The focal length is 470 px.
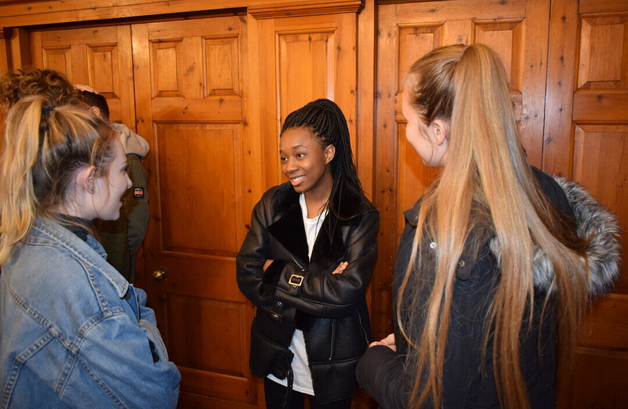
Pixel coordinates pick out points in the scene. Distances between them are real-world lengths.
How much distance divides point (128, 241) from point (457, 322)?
1626 millimetres

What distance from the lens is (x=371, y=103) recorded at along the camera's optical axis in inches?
82.8

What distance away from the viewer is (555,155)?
78.2 inches

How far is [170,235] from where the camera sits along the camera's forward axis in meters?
2.63

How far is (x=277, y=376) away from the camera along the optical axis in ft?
5.52

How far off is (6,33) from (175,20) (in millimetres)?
1030

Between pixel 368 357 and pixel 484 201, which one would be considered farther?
pixel 368 357

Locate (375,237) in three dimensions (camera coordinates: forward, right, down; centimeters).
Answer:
(168, 22, 12)

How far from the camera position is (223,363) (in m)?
2.61

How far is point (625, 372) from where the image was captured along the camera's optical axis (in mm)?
2004

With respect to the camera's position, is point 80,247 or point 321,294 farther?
point 321,294

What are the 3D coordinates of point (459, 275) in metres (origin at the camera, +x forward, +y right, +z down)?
(0.91, 0.28, 0.14)

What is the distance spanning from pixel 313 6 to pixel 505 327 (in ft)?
5.39

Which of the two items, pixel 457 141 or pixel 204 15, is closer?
pixel 457 141

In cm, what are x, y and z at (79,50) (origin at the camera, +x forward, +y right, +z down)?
(263, -132, -87)

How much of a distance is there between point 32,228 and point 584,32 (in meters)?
2.06

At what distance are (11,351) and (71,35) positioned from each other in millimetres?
2226

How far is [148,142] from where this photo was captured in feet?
8.43

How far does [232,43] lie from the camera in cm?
236

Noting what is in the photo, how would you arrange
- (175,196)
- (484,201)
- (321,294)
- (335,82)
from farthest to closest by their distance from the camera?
(175,196), (335,82), (321,294), (484,201)

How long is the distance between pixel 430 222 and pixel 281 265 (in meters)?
0.78

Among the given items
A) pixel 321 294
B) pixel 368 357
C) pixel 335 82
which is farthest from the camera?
pixel 335 82

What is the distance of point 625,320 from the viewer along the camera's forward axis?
77.7 inches
